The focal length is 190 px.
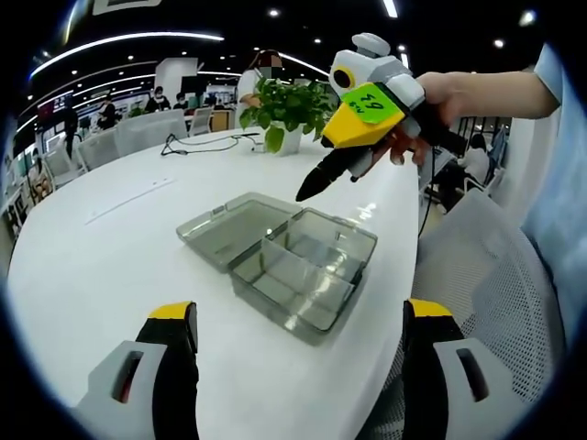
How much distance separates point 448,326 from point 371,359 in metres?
0.12

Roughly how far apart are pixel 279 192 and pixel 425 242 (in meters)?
0.33

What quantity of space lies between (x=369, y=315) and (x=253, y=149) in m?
0.70

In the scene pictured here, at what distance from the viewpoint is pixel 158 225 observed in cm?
27.8

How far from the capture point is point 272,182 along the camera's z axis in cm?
46.9

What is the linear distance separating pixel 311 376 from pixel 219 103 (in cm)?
535.7

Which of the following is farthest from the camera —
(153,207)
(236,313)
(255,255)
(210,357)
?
(153,207)

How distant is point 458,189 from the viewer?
199.8 centimetres

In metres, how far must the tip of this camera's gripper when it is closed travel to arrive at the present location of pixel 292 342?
0.08

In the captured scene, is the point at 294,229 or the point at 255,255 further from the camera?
the point at 294,229

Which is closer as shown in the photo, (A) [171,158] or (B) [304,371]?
(B) [304,371]

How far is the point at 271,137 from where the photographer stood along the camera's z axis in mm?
616

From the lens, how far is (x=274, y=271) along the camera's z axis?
23.6cm

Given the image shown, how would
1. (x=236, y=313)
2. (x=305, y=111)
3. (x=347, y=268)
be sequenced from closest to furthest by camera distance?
(x=236, y=313), (x=347, y=268), (x=305, y=111)

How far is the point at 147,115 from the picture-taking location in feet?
2.39

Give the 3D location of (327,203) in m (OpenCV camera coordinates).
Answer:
(0.063, -0.032, 0.410)

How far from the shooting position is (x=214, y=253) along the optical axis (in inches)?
8.35

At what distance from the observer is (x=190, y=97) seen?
2.68m

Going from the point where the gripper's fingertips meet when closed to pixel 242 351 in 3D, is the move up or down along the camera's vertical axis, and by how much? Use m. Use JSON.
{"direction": "down", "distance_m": 0.067}

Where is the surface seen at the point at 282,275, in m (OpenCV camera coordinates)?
(-0.019, 0.070, 0.233)

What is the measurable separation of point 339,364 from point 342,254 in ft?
0.53

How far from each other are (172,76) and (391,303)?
6.00m

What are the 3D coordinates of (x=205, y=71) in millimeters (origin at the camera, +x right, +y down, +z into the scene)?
(-2547, -4054, 3729)

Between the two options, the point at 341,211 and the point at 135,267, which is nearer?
the point at 135,267

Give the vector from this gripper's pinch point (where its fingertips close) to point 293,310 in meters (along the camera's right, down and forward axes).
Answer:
(-0.009, 0.040, 0.077)

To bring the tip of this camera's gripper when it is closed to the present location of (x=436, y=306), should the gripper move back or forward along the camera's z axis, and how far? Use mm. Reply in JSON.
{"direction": "back", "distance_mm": 33}

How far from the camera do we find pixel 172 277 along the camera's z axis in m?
0.20
